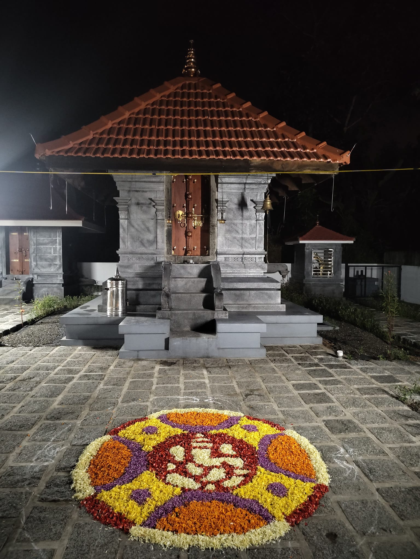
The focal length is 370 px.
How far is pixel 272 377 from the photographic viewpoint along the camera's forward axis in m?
5.98

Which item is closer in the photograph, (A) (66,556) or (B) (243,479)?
(A) (66,556)

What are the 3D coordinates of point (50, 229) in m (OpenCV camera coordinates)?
(-6.26, -1.95, 14.60)

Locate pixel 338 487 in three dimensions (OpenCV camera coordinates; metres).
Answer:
(1.09, 1.77, 3.16)

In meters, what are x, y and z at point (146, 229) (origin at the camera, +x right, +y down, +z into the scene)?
(-1.63, -1.29, 9.54)

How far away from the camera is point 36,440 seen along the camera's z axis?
3926 millimetres

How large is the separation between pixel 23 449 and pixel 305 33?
85.8ft

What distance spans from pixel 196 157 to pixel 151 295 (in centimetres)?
338

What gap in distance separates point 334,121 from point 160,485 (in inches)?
949

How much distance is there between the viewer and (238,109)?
9820mm

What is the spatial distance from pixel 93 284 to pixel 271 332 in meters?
10.3

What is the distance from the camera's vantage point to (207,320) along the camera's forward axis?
7746mm

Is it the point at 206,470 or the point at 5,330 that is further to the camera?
the point at 5,330

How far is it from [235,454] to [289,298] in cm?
1088

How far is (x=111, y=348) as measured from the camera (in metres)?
7.53

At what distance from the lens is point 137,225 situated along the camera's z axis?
9516 mm

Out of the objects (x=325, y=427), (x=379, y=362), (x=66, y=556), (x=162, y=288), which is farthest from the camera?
(x=162, y=288)

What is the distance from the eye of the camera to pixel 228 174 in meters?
9.23

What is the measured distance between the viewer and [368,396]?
5203 mm

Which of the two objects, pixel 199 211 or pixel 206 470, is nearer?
pixel 206 470

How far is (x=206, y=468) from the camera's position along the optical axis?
3.39 m

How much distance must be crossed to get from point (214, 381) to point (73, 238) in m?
12.4

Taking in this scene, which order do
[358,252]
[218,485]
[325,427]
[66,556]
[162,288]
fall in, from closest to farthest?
[66,556]
[218,485]
[325,427]
[162,288]
[358,252]
